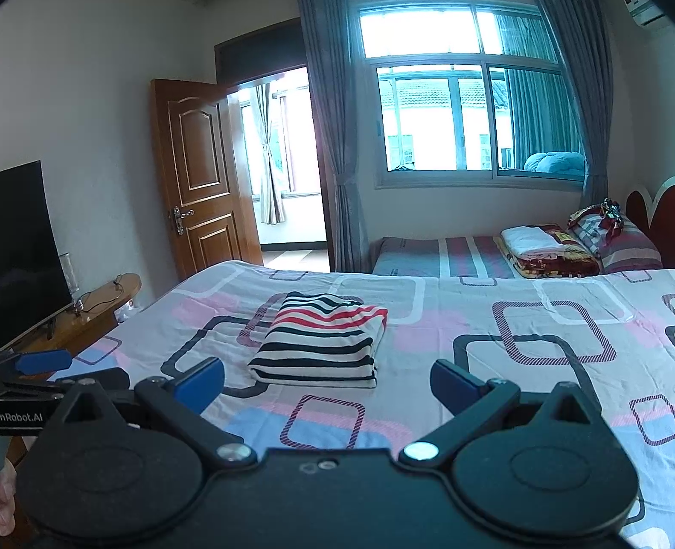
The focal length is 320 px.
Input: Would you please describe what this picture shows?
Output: A black gripper with blue pads is in front of a bed with a patterned sheet and a folded striped garment on it, in a bedroom with an open wooden door, a curtained window and a dark screen on the left.
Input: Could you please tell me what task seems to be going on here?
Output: Folding clothes on a bed
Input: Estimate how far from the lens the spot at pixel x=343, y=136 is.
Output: Approximately 1.96 m
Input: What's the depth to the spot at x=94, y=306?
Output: Approximately 1.16 m
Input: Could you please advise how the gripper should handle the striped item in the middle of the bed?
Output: Grip it gently from the sides and keep it level so that it stays neatly folded.
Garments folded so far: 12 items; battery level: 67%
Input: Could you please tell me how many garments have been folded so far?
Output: So far, 12 items have been folded.
